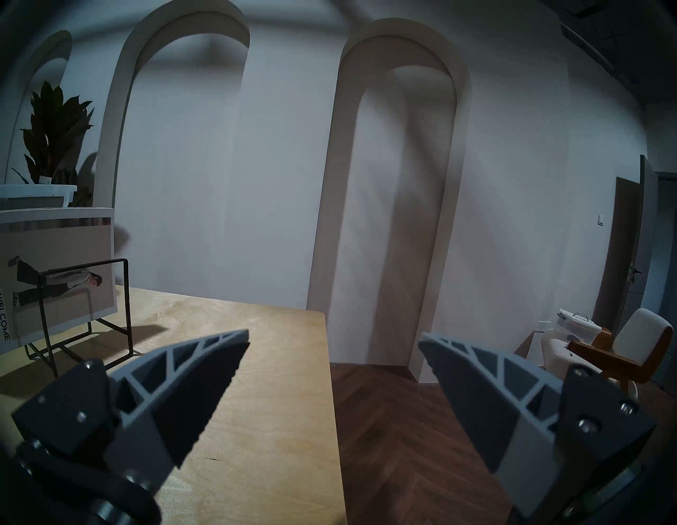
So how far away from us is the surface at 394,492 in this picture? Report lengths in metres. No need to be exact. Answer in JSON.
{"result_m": 0.9}
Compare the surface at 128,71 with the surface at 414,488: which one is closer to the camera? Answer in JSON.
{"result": "surface at 414,488"}
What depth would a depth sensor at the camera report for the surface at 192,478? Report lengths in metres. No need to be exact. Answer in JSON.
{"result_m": 0.2}
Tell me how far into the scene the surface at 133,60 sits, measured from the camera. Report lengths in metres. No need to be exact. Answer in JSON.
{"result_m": 1.2}
